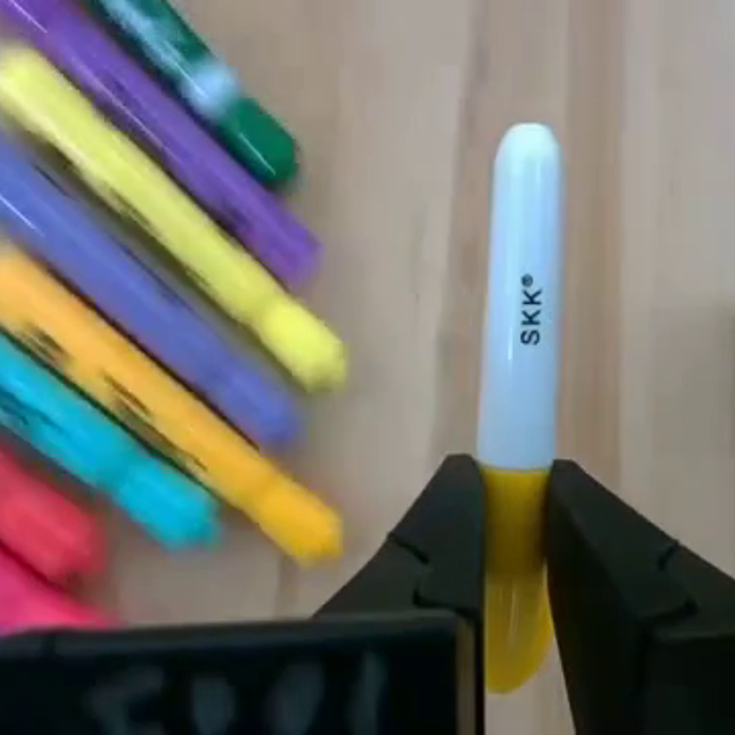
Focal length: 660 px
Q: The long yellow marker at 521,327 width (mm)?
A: 12 millimetres.
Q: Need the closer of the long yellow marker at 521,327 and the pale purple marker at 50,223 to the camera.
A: The long yellow marker.
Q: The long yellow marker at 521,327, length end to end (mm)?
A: 90 millimetres.
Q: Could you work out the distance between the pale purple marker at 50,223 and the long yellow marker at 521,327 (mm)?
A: 144 millimetres.
